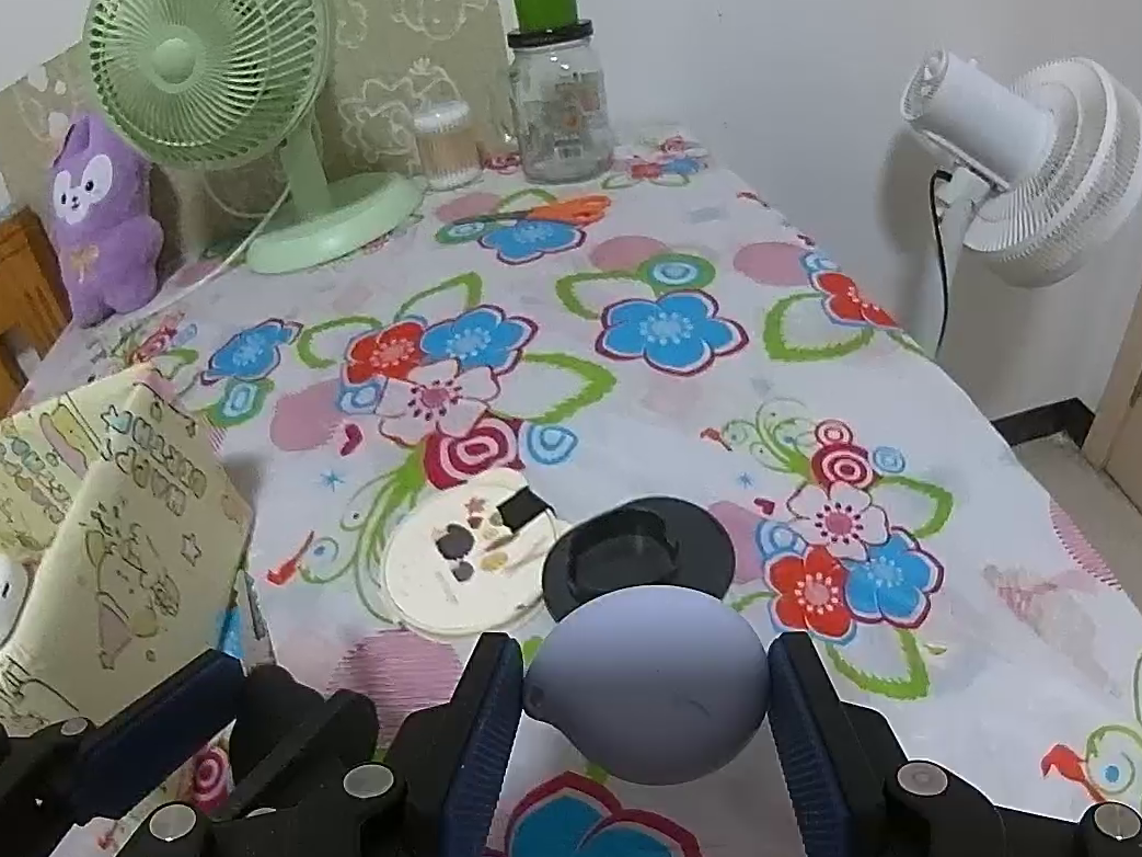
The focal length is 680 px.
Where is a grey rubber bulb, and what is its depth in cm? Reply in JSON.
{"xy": [657, 681], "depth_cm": 11.4}
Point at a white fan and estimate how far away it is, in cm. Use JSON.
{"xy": [1052, 157], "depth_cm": 54.3}
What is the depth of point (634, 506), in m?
0.25
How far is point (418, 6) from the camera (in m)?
0.51
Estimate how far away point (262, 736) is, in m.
0.13
